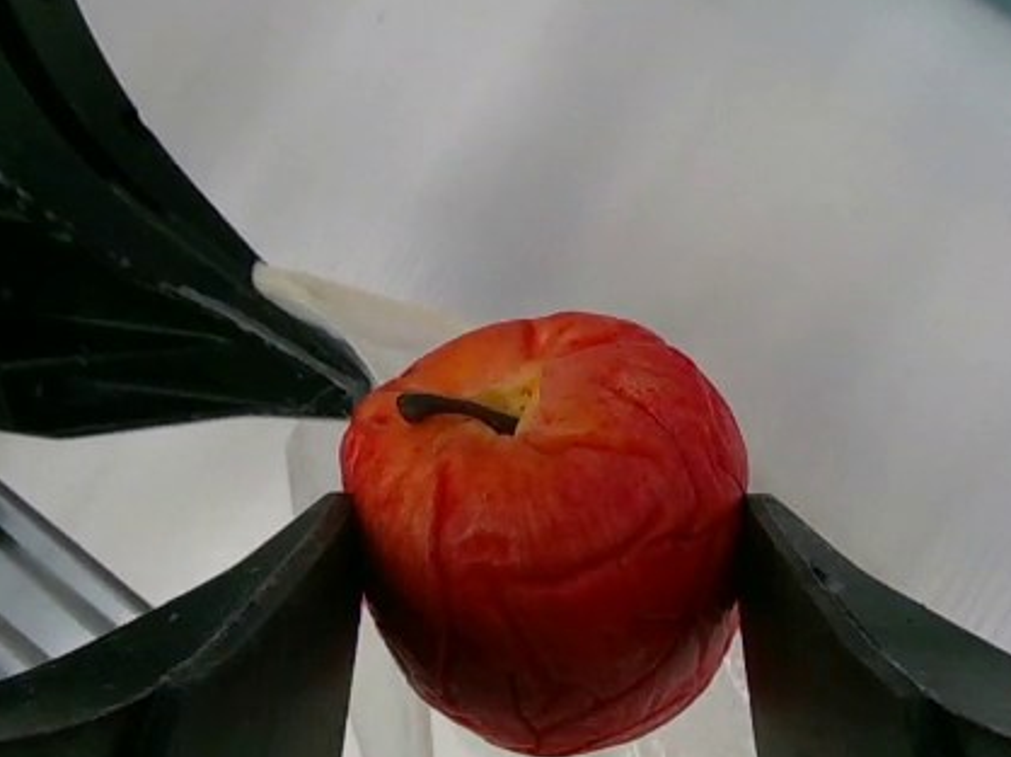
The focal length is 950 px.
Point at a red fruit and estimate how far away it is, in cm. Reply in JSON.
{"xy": [547, 487], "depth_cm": 12.3}
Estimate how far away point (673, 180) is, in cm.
39.0
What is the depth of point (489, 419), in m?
0.130
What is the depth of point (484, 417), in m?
0.131
